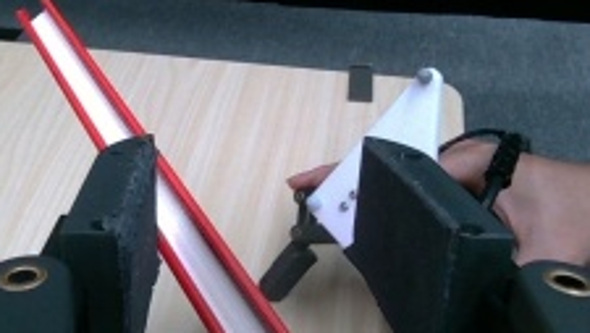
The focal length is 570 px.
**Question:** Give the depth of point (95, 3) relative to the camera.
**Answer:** 1.82m.

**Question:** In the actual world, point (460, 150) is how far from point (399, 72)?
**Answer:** 1.30m.

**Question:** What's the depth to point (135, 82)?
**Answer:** 0.52m.

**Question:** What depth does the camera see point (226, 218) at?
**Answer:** 0.41m.

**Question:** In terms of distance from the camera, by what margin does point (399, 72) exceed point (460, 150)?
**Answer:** 1.27m.

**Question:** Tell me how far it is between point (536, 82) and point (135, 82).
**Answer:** 1.31m.

